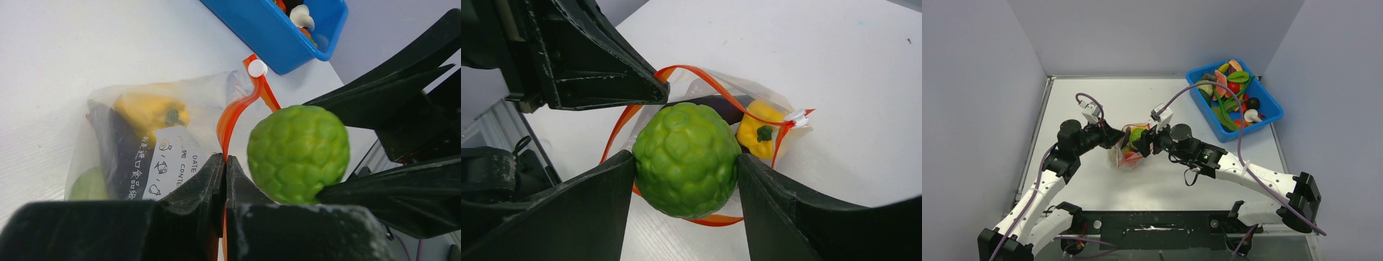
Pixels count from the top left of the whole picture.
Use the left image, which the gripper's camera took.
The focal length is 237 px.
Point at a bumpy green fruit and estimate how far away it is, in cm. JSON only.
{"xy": [298, 154], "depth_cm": 14.4}
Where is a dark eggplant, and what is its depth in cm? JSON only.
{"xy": [111, 147], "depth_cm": 29.7}
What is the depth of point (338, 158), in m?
0.15
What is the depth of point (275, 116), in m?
0.16
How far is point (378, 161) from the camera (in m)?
0.68
